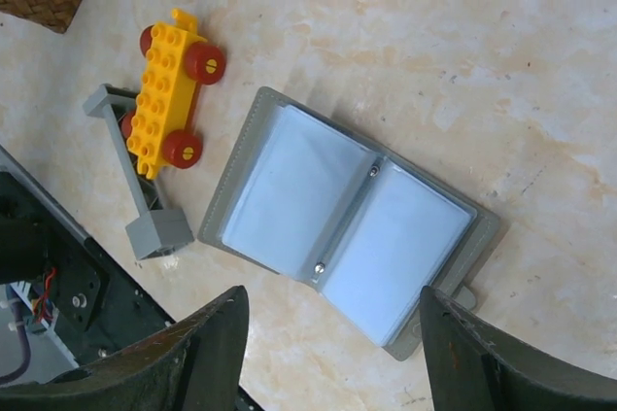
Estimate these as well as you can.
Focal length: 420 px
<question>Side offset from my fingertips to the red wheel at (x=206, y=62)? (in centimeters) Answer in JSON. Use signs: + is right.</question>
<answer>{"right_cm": -9.1}</answer>
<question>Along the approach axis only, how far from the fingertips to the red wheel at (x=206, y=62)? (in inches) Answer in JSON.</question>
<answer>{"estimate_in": 7.8}</answer>
